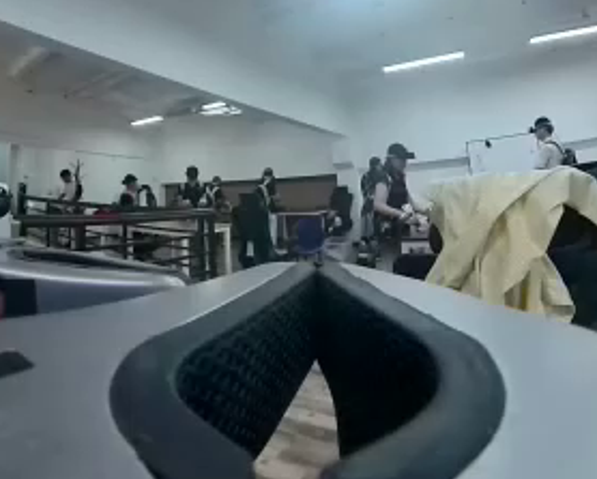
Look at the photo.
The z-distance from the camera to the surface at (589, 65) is 383 centimetres.
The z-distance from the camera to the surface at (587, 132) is 416 centimetres.
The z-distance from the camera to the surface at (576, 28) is 294 centimetres.
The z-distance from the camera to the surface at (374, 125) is 583 centimetres.
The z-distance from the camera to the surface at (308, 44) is 483 centimetres.
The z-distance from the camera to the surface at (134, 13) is 237 centimetres.
